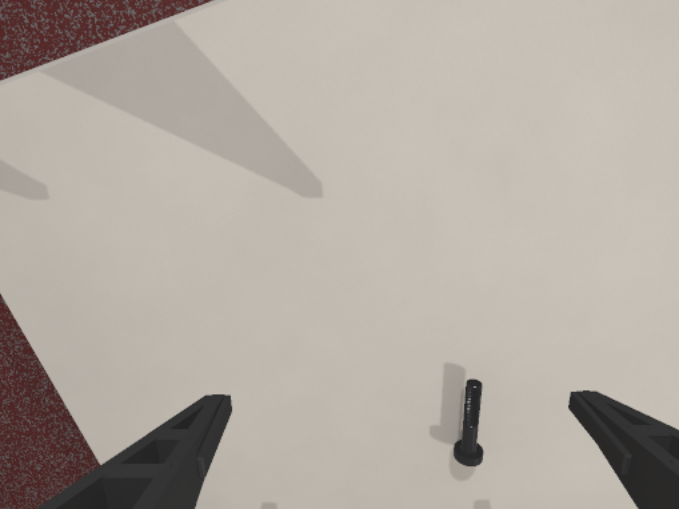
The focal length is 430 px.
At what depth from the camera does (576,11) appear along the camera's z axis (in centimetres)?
13.2

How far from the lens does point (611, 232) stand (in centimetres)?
15.1

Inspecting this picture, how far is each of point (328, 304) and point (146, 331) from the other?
2.83 inches

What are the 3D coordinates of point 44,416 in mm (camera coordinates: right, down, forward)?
(-817, 449, 1194)

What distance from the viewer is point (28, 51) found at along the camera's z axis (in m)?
0.928

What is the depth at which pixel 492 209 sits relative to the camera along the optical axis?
0.493 ft

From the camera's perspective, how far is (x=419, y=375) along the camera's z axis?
0.170 m

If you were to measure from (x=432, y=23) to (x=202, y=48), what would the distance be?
2.86 inches

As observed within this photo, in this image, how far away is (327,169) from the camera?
0.485 ft

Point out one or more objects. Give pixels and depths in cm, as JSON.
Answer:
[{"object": "bolt", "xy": [470, 423], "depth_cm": 16.6}]

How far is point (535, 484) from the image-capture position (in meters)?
0.183

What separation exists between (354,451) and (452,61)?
0.153 metres

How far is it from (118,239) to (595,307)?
177 millimetres

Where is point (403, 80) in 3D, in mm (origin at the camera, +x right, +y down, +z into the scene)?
(21, -56, 139)

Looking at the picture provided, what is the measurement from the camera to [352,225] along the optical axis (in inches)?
6.03
